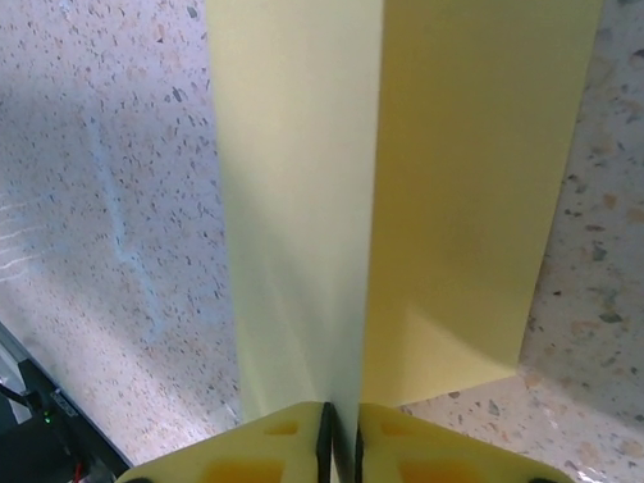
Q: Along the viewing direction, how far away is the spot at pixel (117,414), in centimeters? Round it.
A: 33 centimeters
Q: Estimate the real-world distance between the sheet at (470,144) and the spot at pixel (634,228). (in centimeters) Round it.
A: 3 centimeters
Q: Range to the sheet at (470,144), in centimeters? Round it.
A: 7 centimeters
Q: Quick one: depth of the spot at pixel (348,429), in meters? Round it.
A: 0.09 meters
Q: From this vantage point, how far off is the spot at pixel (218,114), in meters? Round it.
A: 0.13 meters
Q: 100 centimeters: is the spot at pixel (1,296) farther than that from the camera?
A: no
